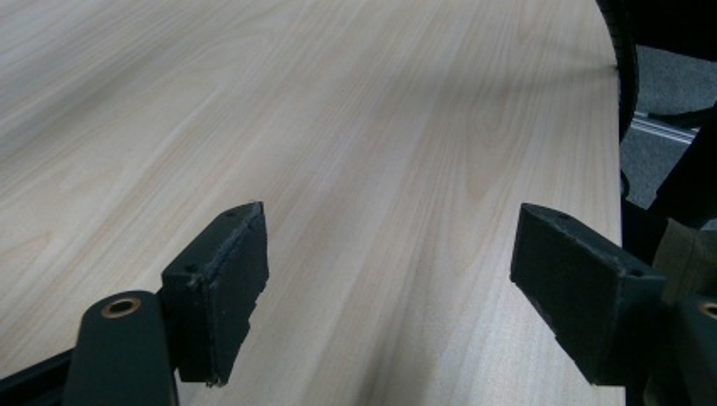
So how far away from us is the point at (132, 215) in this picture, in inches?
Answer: Around 6.5 inches.
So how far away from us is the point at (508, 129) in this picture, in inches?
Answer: Around 8.3 inches.
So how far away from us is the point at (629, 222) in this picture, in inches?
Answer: Around 10.6 inches.
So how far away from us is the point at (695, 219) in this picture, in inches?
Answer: Around 14.6 inches.
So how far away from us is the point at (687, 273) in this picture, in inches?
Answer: Around 9.2 inches.
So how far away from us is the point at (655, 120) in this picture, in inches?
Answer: Around 41.6 inches.
